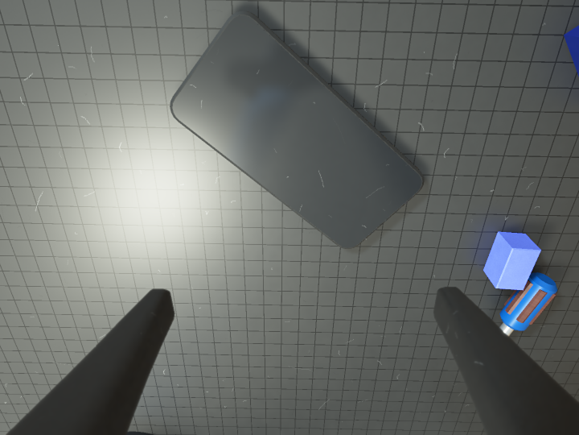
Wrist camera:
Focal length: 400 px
How deep is the block at (511,260) relative to the fingertips, in the gripper's pointing direction?
1: 13.1 cm
2: 20.3 cm
Answer: 1
Is 10 cm more than the distance from the fingertips to the screwdriver at (527,303)?
1: Yes
2: No
Answer: 2
how far left right up down to get on the point at (379,370)
1: right: 7.0 cm, down: 20.4 cm
2: right: 7.0 cm, up: 20.4 cm
3: left: 7.0 cm, up: 20.4 cm
4: left: 7.0 cm, down: 20.4 cm
Answer: 1
